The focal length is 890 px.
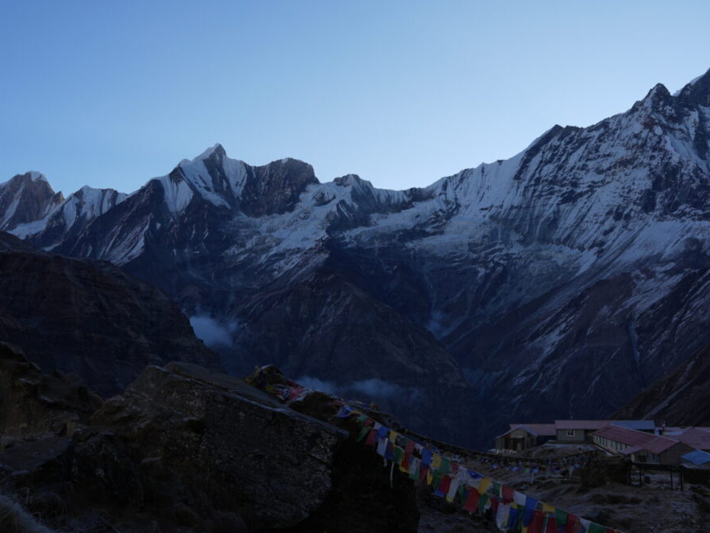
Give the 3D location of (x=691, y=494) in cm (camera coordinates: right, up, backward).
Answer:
(1617, -1091, -4288)

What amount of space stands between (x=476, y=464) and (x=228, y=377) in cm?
4675

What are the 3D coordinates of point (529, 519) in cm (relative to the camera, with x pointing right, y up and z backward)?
(293, -425, -1513)

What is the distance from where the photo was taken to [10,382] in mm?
16860

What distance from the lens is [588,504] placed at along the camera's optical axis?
3675 cm

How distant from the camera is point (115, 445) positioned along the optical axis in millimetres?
12357

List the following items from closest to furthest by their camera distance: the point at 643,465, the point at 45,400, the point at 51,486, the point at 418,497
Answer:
1. the point at 51,486
2. the point at 45,400
3. the point at 418,497
4. the point at 643,465

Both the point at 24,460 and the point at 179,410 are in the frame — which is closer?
the point at 24,460

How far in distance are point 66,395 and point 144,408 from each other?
374 cm

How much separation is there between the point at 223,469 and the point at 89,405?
5538mm

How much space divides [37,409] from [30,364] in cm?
182

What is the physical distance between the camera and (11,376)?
55.7 ft

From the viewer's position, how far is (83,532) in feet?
32.6

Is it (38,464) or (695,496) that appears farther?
(695,496)

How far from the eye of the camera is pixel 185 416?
13.5 m

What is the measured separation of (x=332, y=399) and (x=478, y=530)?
17.1 feet

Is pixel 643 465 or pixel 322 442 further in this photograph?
pixel 643 465

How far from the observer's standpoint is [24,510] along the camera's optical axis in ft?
30.2

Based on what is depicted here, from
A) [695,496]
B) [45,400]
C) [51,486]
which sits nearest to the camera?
[51,486]

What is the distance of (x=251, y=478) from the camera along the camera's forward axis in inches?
502

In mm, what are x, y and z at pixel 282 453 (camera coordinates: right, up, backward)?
(-1033, -2695, -13025)

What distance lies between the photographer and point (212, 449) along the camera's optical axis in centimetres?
1297

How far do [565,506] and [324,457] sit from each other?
2565cm
